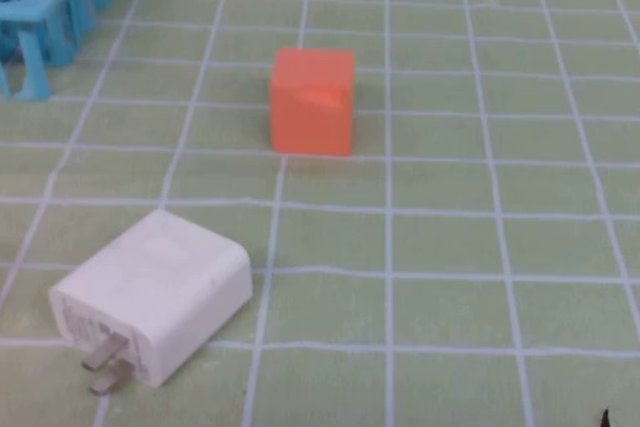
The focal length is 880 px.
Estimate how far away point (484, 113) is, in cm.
46.9
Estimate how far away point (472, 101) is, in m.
0.48
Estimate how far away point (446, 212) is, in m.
0.40
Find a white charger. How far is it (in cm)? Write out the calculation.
Pixel: (157, 293)
Opposite edges: (86, 351), (230, 241)
Span in pixels = √((230 - 86)² + (351 - 241)²) = 181 px
True span ≈ 6.4 cm
Depth = focal length × true span / span in pixels = 880 × 6.4 / 181 = 31.1 cm
